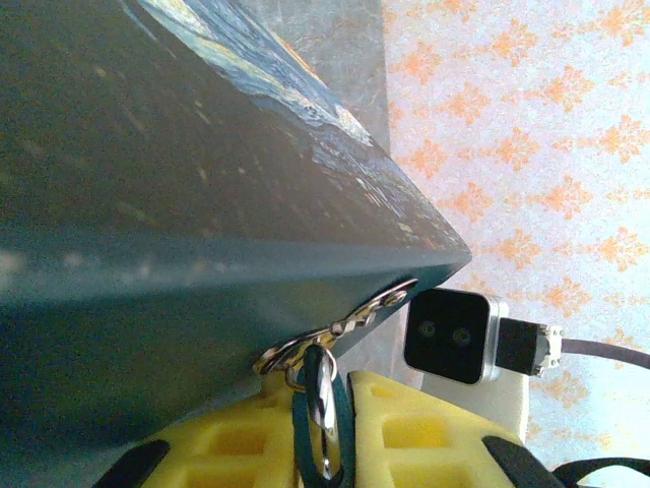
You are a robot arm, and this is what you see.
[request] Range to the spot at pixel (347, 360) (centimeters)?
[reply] around 40 centimeters
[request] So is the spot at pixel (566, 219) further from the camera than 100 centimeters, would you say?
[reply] no
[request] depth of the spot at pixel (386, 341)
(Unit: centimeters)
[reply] around 52 centimeters
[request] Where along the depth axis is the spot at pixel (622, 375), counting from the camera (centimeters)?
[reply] around 55 centimeters
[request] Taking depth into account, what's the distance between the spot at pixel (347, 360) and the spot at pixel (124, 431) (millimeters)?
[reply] around 353 millimeters
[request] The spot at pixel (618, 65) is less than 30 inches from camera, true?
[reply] yes
